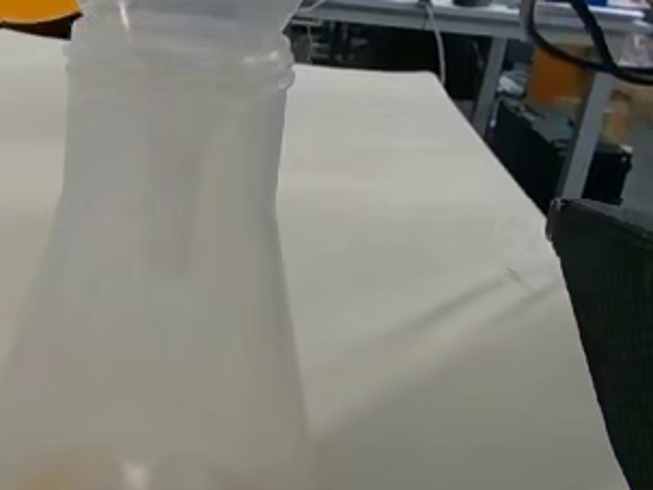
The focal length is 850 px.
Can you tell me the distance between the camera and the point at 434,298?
380 mm

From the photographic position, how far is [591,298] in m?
0.10

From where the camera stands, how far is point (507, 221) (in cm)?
47.7

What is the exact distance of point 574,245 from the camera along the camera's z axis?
103 mm

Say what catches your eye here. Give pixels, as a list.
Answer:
- bottle (154, 359)

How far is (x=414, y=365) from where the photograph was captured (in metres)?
0.33

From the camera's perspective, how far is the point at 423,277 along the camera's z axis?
0.40 meters

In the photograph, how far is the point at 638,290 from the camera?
3.41 inches
